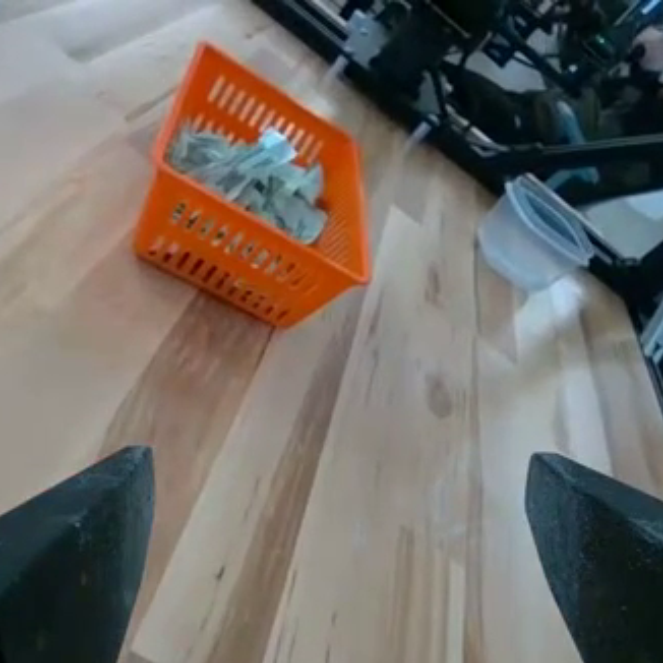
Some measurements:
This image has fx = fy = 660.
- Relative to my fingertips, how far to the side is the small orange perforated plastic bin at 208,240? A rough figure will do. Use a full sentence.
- The left-right offset of the small orange perforated plastic bin at 208,240 with respect to the end effector is 49 mm left.
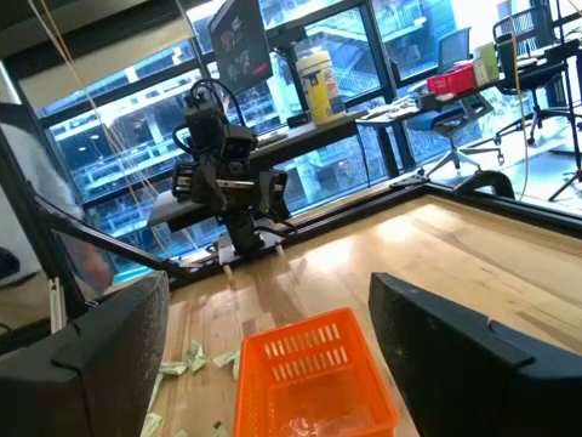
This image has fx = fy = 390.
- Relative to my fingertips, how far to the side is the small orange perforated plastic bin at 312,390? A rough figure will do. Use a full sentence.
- The left-right offset of the small orange perforated plastic bin at 312,390 with respect to the end effector is 62 mm right.
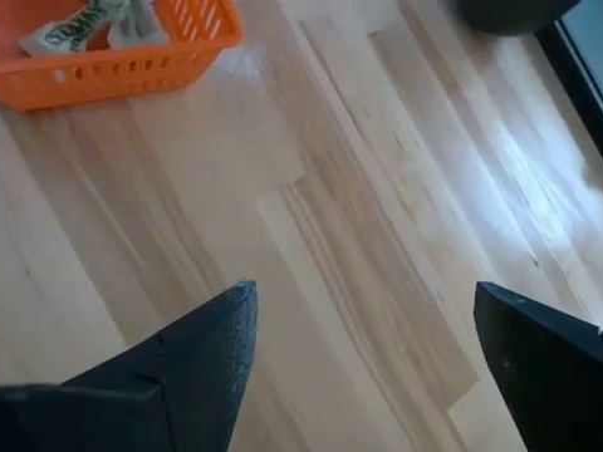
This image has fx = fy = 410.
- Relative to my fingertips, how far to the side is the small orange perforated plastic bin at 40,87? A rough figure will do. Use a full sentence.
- The left-right offset of the small orange perforated plastic bin at 40,87 with respect to the end effector is 132 mm left.
